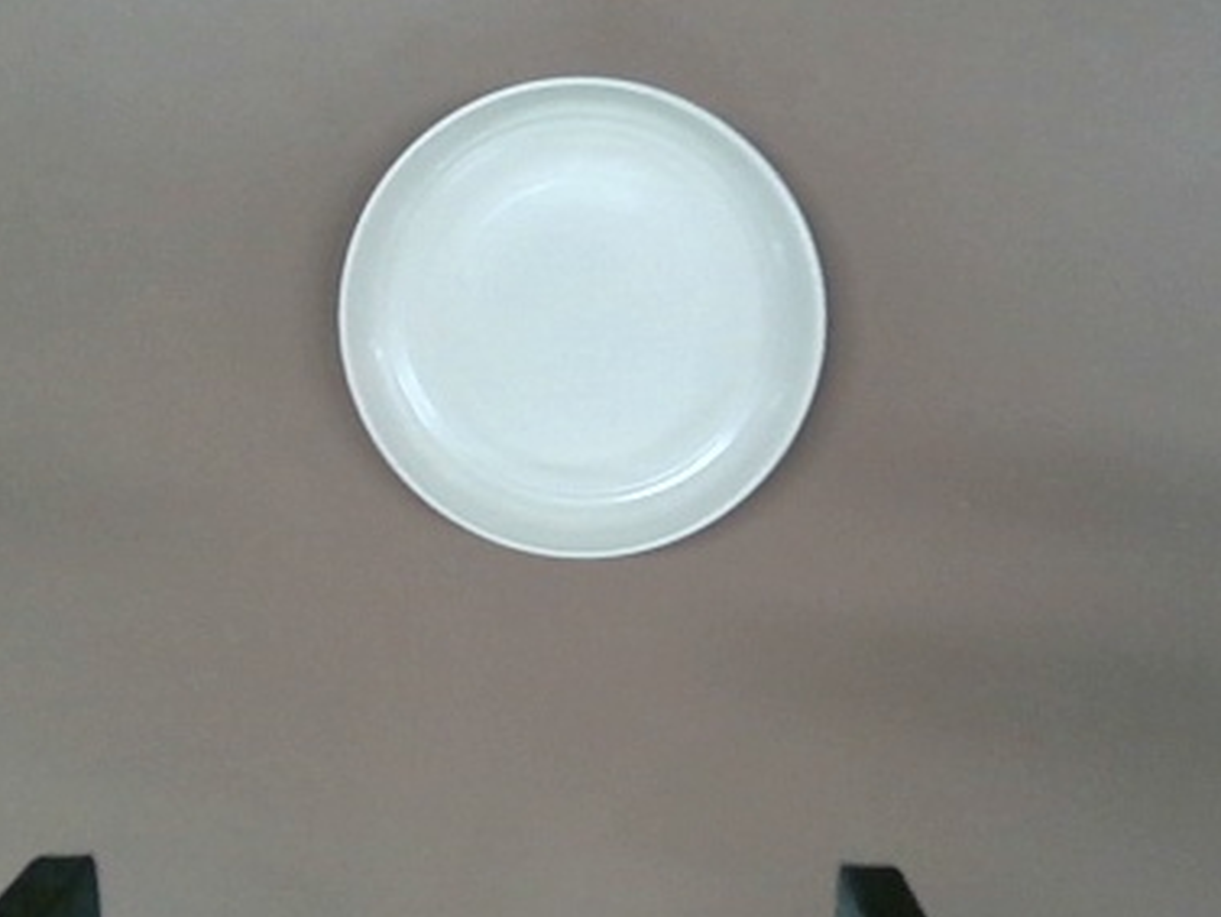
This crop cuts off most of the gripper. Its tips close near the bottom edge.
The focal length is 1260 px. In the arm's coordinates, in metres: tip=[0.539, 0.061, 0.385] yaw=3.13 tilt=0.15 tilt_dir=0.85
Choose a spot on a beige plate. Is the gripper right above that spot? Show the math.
Beige plate: at (584, 319)
Spot straight below the gripper: (614, 371)
Offset right in the image ≈ -0.012 m
Offset up in the image ≈ 0.023 m
Image right, in the arm's axes = (cos(yaw), sin(yaw)) = (cos(3.13), sin(3.13)) = (-1.000, 0.012)
Image up, in the arm's axes = (-sin(yaw), cos(yaw)) = (-0.012, -1.000)
Move = offset right × image right + offset up × image up = -0.012 × (-1.000, 0.012) + 0.023 × (-0.012, -1.000) = (0.012, -0.023) m
Goal = tip + move = (0.539, 0.061) + (0.012, -0.023) = (0.551, 0.038) m
Length of the move = √(0.012² + (-0.023)²) = 0.026 m
Lined up (within 0.02 m)? 0.026 ≥ 0.02, so no
